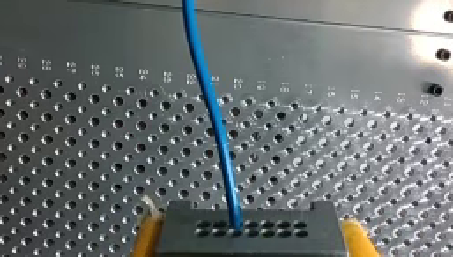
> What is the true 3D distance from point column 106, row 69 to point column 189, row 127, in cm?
Approximately 8.4 cm
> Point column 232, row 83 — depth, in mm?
Approximately 450 mm
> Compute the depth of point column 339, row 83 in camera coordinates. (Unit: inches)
Approximately 17.6 in
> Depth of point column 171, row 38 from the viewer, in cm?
Approximately 44.2 cm
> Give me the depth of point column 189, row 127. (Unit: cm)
Approximately 46.6 cm
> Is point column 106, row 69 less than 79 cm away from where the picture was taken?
Yes
